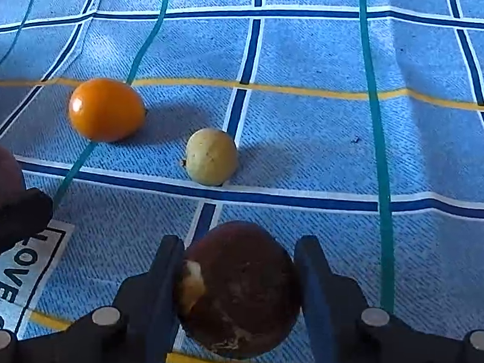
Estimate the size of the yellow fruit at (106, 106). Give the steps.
Physical span ≈ 3.3 cm
Edge pixels: (106, 78), (106, 142)
Apparent span = 142 - 78 = 64 px
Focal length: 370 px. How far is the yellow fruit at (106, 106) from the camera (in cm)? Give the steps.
Depth = focal length · physical span / apparent span = 370 · 3.3 / 64 = 19.1 cm
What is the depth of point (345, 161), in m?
0.175
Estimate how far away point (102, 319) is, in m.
0.073
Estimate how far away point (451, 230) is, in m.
0.140
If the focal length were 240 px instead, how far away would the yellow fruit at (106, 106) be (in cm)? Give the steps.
Depth = focal length · physical span / apparent span = 240 · 3.3 / 64 = 12.4 cm
